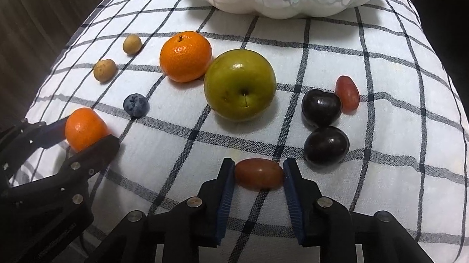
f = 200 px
After a left-right mirror of this image, would the part of the checked cloth located at 407,164 sit in the left or right half?

left

Is the blueberry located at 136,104's pixel x-coordinate less than half the image width?

yes

To nest the green apple onto the blueberry, which horizontal direction must the green apple move as the camera sees it: left or right?

left

Would it be wrong to call the green apple the smaller one compared with the blueberry?

yes

Along a one-metre shelf, which could you line up more of, end to end: the blueberry or the green apple?

the blueberry

